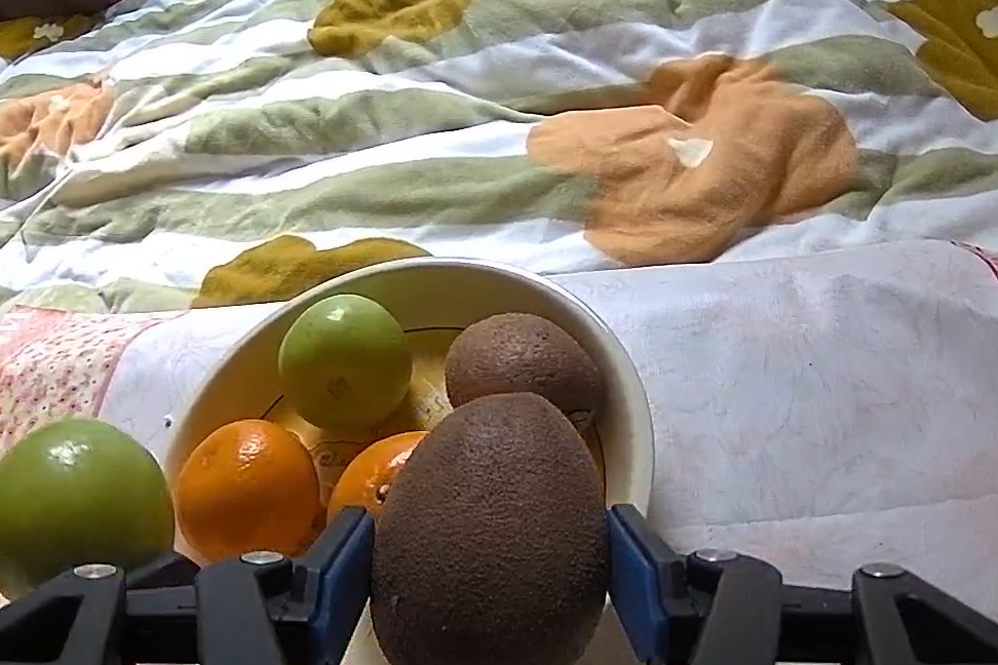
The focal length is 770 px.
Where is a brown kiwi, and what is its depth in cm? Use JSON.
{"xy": [491, 536], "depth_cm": 12.1}
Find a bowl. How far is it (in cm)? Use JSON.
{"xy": [433, 296], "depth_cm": 33.1}
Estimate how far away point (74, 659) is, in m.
0.066
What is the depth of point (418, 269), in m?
0.328
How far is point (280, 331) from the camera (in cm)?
33.6
